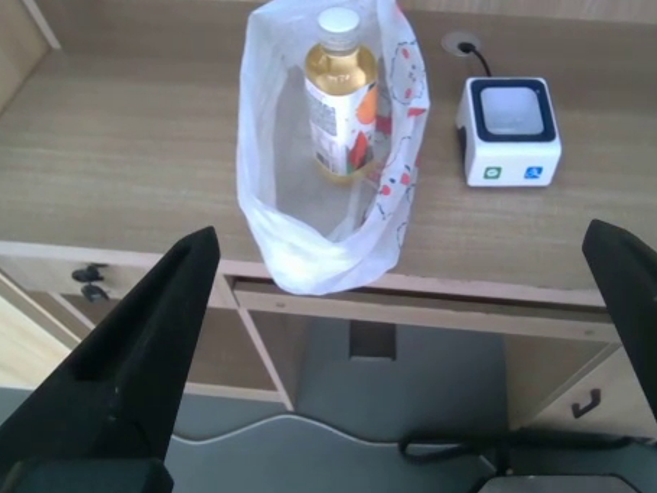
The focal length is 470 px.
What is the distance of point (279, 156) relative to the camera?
1.780 feet

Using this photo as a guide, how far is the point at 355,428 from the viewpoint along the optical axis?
1.053 meters

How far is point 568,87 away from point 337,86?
1.181ft

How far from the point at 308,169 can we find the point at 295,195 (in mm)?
41

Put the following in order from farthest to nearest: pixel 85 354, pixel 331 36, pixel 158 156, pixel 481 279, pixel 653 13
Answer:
pixel 653 13 → pixel 158 156 → pixel 481 279 → pixel 331 36 → pixel 85 354

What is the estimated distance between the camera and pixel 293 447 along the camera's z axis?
1039 mm

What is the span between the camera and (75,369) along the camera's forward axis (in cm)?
8.4

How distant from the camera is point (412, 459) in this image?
100.9cm

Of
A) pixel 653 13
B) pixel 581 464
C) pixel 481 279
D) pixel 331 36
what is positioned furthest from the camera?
pixel 581 464

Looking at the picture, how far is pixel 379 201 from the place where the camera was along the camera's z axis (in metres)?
0.405

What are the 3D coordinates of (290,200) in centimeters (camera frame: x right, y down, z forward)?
(-4.1, -4.7, 51.7)

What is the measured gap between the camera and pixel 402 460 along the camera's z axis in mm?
1012

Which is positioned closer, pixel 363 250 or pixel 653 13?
pixel 363 250

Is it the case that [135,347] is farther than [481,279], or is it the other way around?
[481,279]

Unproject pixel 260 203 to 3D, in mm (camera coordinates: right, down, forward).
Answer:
(-56, -34, 400)

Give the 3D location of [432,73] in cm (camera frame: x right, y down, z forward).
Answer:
(13.6, -22.8, 64.2)

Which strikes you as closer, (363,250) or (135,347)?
(135,347)

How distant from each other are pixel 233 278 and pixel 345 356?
637 mm

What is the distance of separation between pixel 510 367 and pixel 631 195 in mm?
652

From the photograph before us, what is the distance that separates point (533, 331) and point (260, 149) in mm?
376

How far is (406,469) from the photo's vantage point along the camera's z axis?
1002mm

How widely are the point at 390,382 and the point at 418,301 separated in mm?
618

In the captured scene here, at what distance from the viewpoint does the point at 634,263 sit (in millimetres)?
104
